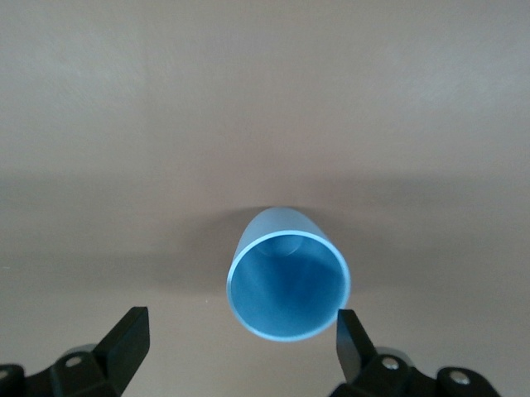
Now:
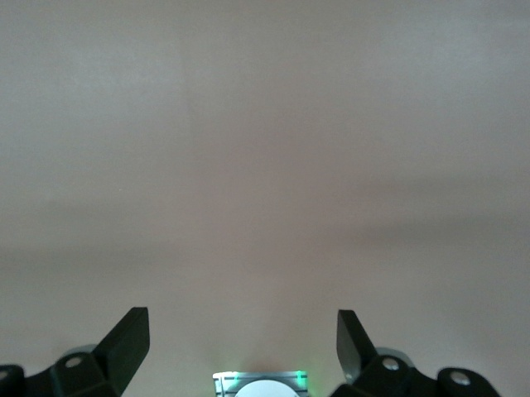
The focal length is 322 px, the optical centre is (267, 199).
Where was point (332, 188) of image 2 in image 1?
[392, 290]
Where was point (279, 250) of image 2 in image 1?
[289, 382]
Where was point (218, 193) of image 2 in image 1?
[191, 287]
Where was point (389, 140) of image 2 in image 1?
[498, 218]
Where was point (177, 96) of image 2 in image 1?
[127, 105]
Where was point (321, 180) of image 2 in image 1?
[376, 277]
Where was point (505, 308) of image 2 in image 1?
out of view
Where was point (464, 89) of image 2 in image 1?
out of view
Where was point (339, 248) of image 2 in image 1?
hidden
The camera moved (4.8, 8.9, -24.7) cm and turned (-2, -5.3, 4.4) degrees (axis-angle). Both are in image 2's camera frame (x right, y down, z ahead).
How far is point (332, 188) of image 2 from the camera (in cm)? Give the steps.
Same point in image 1: (392, 290)
Lens distortion: small
Without the rotation = (392, 290) rotated by (2, 5.3, -4.4) degrees = (433, 270)
Disparity in x = 433 - 332 = 101 px
Pixels from centre = 433 - 267 = 166 px
Depth = (focal length × move right - pixels from centre × move ahead) / disparity = (322 × 4.8 - 166 × (-24.7)) / 101 = (1545.6 - (-4100.2)) / 101 = 5645.8 / 101 = 55.9 cm
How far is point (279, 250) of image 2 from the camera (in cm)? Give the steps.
Same point in image 1: (289, 382)
Lens distortion: small
Without the rotation = (289, 382) rotated by (2, 5.3, -4.4) degrees = (332, 366)
Disparity in y = 366 - 250 = 116 px
Pixels from centre = 366 - 199 = 167 px
Depth = (focal length × move down - pixels from centre × move ahead) / disparity = (322 × 8.9 - 167 × (-24.7)) / 116 = (2865.8 - (-4124.9)) / 116 = 6990.7 / 116 = 60.3 cm
